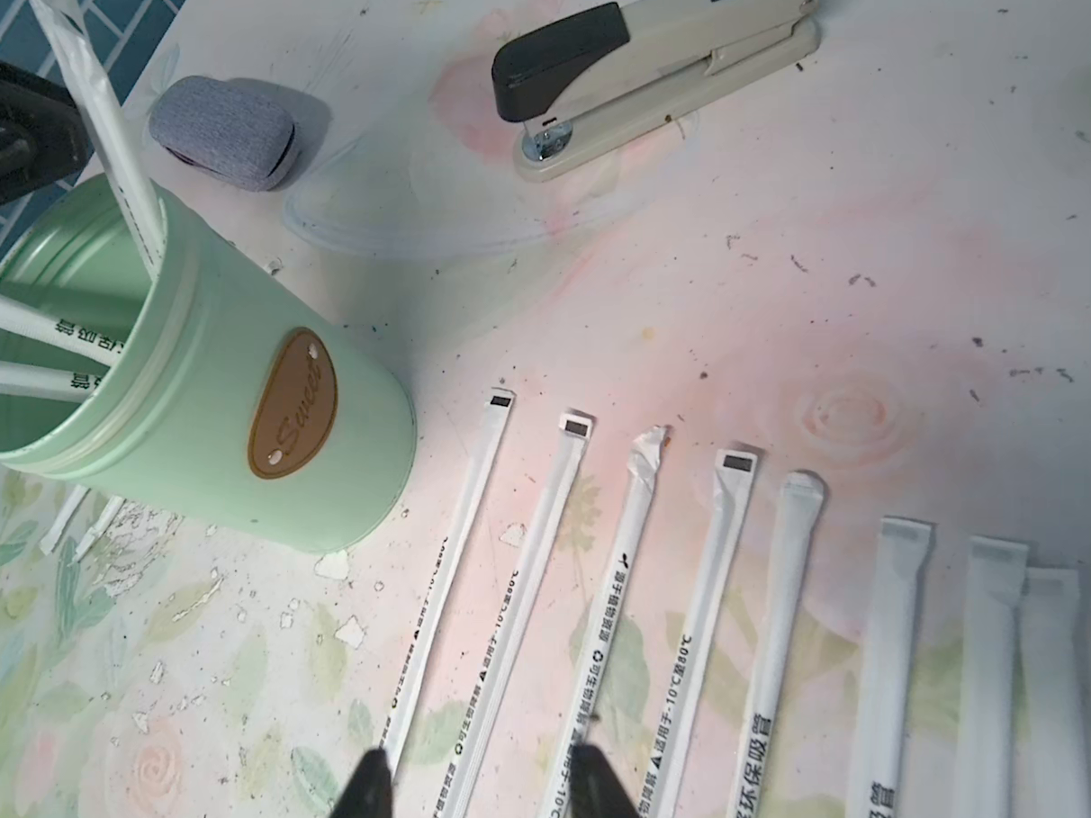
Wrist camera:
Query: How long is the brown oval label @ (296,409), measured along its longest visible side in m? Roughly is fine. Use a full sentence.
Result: The estimate for the length of the brown oval label @ (296,409) is 0.06 metres.
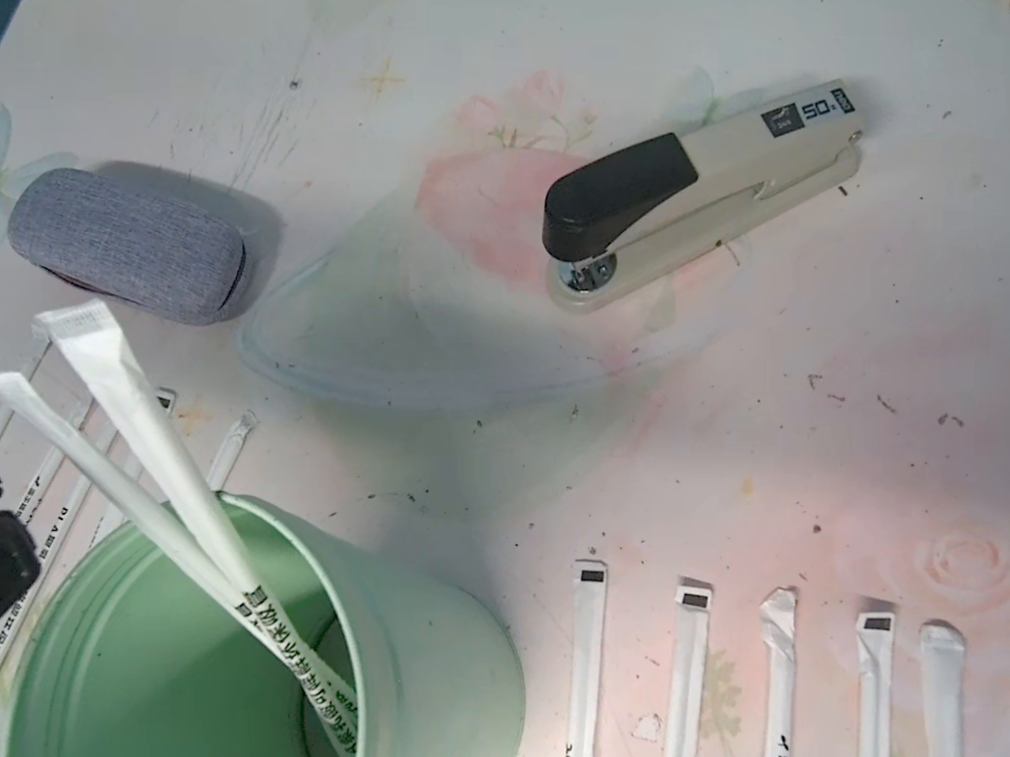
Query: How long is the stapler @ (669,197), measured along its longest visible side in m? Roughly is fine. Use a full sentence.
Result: The estimate for the length of the stapler @ (669,197) is 0.15 metres.
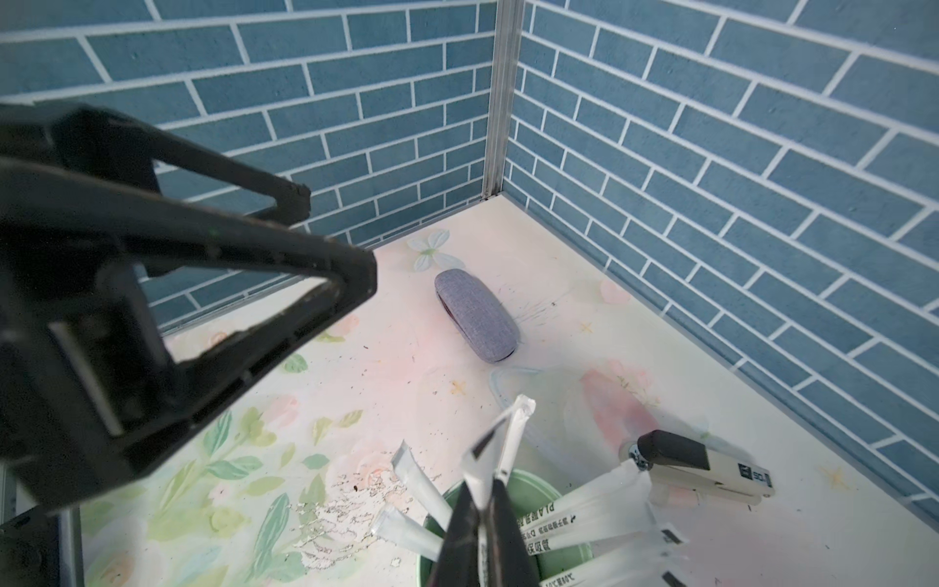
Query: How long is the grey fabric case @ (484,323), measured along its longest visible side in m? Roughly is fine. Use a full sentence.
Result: The estimate for the length of the grey fabric case @ (484,323) is 0.15 metres.
